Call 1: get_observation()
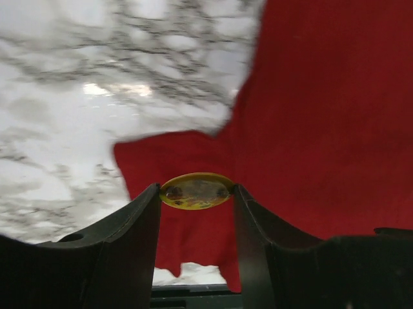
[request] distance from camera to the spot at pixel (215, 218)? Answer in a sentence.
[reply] From where the picture was taken, the spot at pixel (215, 218) is about 28.8 cm away.
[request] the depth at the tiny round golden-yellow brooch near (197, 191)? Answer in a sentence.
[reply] The range from the camera to the tiny round golden-yellow brooch near (197, 191) is 13.8 cm.
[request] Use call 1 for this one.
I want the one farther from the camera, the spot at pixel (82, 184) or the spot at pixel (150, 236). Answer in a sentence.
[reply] Of the spot at pixel (82, 184) and the spot at pixel (150, 236), the one with the larger depth is the spot at pixel (82, 184).
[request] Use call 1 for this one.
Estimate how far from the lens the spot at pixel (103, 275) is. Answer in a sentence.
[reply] The distance between the camera and the spot at pixel (103, 275) comes out to 6.5 cm.
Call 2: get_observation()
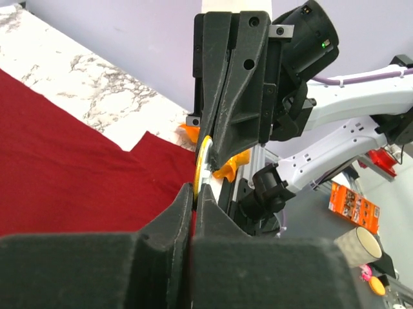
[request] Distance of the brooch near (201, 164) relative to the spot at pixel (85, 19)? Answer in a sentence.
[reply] Measured in 3D, the distance from the spot at pixel (85, 19) to the brooch near (201, 164) is 78.0 cm.
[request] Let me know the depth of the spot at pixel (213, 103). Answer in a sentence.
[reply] Along the camera's viewing axis, the spot at pixel (213, 103) is 16.9 cm out.
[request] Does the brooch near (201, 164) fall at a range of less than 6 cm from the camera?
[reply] no
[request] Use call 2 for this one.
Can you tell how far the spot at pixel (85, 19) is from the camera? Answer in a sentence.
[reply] The distance between the camera and the spot at pixel (85, 19) comes out to 71.1 cm.
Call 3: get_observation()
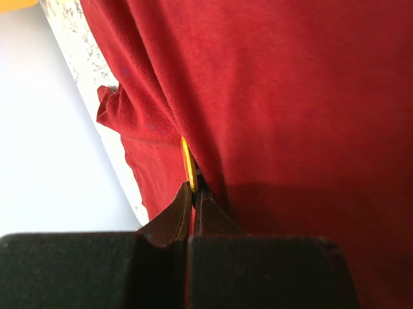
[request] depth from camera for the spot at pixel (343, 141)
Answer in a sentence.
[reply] In this image, the depth of the spot at pixel (343, 141) is roughly 8.1 cm.
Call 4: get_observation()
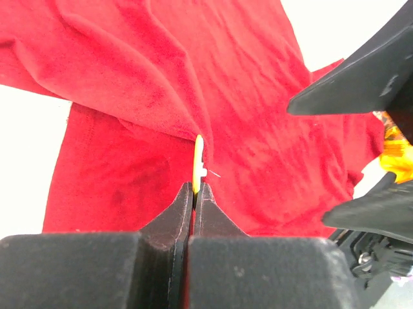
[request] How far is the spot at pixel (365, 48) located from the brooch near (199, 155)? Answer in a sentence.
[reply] In the real scene, the spot at pixel (365, 48) and the brooch near (199, 155) are separated by 12.8 cm, point to point.
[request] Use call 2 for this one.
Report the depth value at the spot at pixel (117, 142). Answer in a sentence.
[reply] In camera coordinates, the spot at pixel (117, 142) has a depth of 55.4 cm.
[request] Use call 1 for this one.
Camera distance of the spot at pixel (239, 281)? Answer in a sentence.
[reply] From where the picture was taken, the spot at pixel (239, 281) is about 32.4 cm away.
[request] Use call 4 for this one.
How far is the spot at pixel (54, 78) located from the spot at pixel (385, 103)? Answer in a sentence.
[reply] Measured in 3D, the distance from the spot at pixel (54, 78) to the spot at pixel (385, 103) is 29.8 cm.
